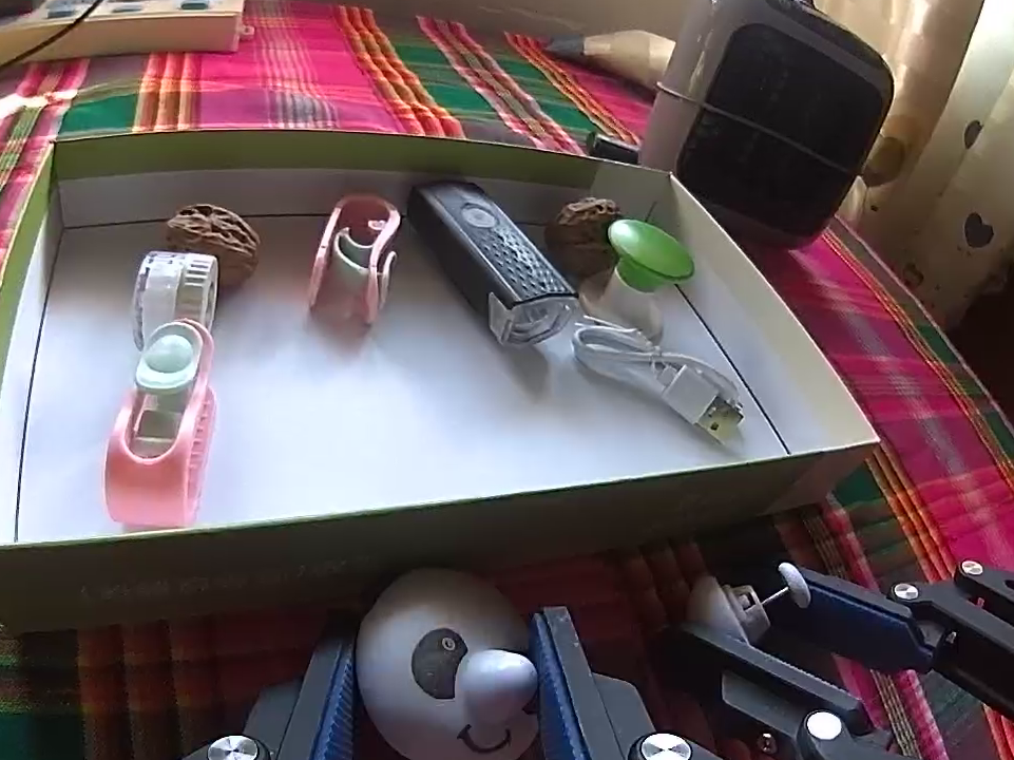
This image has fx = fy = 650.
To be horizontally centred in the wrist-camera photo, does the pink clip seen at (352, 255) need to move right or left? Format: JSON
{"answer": "right"}
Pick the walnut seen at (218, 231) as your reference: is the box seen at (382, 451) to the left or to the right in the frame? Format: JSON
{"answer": "right"}
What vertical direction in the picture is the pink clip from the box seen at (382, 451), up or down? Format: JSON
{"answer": "up"}
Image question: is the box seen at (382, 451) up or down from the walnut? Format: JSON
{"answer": "down"}
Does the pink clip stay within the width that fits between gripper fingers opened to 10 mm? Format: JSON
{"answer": false}
